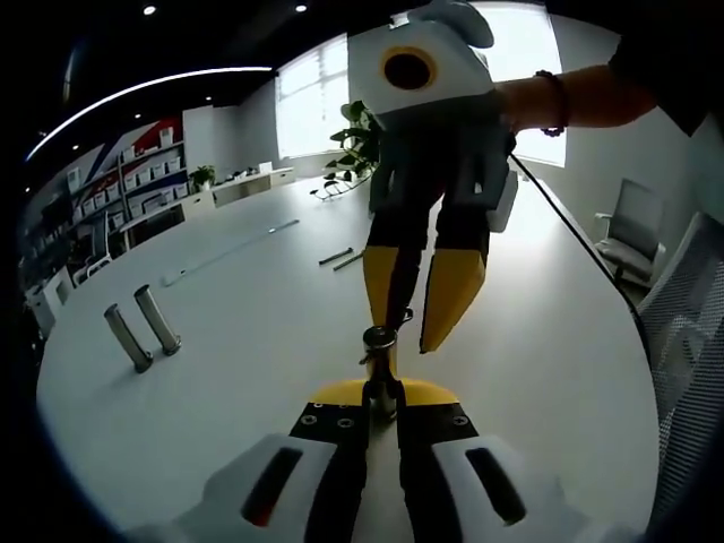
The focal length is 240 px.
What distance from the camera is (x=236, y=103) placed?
12.398ft

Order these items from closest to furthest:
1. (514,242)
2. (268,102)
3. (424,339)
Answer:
(424,339) → (514,242) → (268,102)

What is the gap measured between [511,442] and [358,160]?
0.718 metres

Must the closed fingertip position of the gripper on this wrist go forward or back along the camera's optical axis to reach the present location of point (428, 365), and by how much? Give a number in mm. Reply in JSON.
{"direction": "forward", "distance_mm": 37}

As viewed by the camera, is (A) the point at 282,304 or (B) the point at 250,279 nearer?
(A) the point at 282,304

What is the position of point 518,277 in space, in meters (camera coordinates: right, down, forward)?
(0.163, 0.002, 0.244)

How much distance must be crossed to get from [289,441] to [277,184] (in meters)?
3.376

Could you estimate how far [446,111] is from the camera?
10.8 centimetres

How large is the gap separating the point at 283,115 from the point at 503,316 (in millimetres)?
4544

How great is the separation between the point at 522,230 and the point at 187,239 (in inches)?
29.61

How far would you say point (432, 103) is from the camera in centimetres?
10.4

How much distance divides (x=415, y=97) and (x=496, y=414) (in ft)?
0.611

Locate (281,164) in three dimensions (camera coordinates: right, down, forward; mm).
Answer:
(-1735, -1993, 3706)

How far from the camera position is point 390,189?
0.127 meters

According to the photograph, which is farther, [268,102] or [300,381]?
[268,102]

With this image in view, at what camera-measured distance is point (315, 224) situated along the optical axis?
17.14 inches

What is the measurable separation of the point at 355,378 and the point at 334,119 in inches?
137.59

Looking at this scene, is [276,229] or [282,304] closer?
[282,304]

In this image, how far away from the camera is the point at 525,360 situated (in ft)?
0.476

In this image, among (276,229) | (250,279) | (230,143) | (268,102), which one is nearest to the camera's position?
(250,279)

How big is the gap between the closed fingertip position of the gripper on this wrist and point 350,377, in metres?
0.039

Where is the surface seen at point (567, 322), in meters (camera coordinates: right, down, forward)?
(0.178, 0.044, 0.171)

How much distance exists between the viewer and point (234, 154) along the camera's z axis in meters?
4.260

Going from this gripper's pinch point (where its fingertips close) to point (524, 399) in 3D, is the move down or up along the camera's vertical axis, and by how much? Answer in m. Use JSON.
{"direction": "down", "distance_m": 0.021}

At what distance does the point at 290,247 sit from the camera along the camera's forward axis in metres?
0.344

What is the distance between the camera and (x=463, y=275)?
0.318ft

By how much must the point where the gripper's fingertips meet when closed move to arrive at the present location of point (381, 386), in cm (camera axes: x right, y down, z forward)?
(-0.2, -0.8, -1.3)
